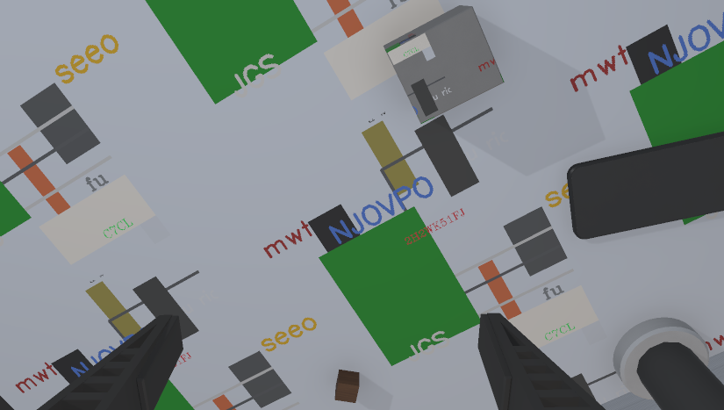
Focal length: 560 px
Is the box at (444, 62) further away from the camera than the phone at (651, 185)? no
depth from camera for the block at (347, 385)
I need it in mm. about 575 mm
Q: distance between the block at (347, 385) and the phone at (651, 185) in mm? about 354 mm
